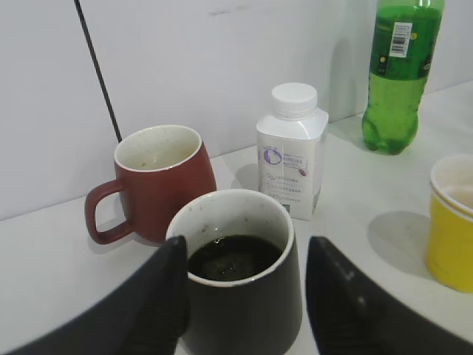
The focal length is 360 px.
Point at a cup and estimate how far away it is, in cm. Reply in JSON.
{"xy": [158, 158], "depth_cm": 36.1}
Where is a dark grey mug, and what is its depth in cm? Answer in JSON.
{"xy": [250, 316], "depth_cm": 20.8}
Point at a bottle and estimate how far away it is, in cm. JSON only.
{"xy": [408, 24], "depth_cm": 34.7}
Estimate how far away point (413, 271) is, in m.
0.291
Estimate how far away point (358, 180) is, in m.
0.389
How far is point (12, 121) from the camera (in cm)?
34.3
